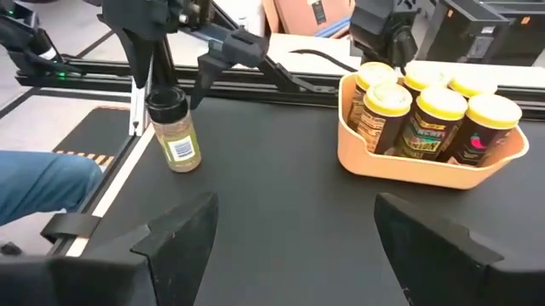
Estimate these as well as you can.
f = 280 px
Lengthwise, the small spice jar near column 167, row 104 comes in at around 0.108 m.
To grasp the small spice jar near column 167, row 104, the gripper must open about 0.042 m.
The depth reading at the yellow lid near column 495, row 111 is 0.281 m.
